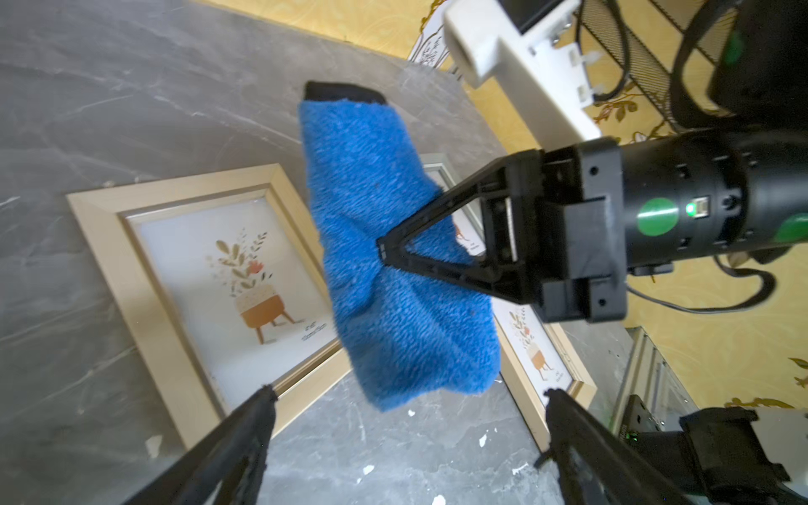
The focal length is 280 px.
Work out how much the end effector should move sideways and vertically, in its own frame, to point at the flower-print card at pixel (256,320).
Left: 0.115 m; down: 0.060 m.
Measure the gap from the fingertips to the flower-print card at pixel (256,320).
0.170 m.
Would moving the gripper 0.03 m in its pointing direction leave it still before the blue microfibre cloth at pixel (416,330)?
Yes.
